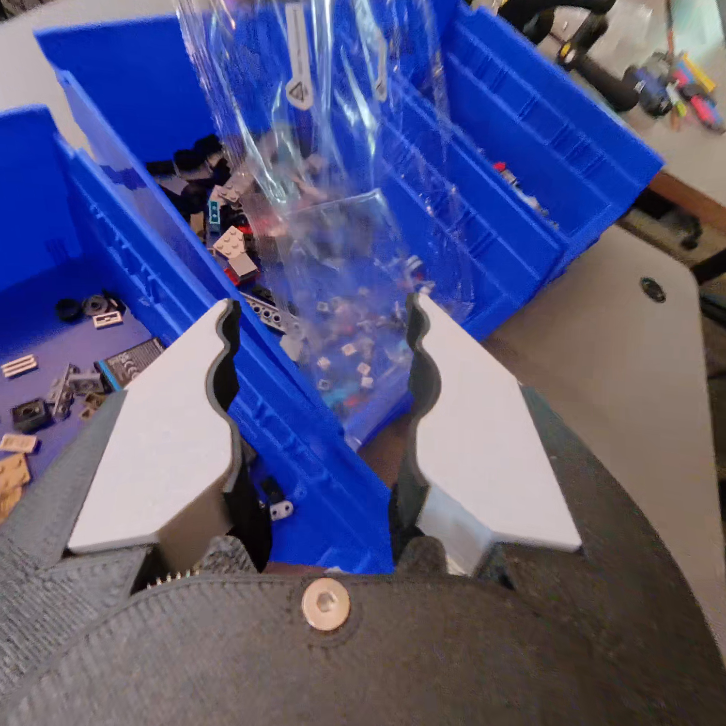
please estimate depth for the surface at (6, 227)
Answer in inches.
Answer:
Close to 7.9 in.
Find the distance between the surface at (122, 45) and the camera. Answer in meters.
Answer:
The surface at (122, 45) sits about 0.223 m away.
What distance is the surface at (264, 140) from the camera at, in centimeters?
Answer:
Maybe 17.8 cm.
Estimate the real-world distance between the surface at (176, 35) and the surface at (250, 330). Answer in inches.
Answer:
Somewhere around 9.1 in.
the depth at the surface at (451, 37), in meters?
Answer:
About 0.432 m.
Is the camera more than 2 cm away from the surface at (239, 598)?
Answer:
Yes.
